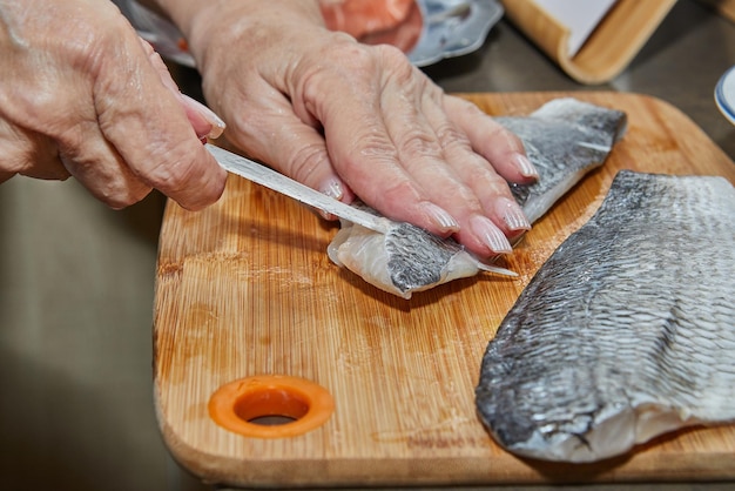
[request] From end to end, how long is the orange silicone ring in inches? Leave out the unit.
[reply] 1.9
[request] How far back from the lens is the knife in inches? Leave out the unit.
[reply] 23.6
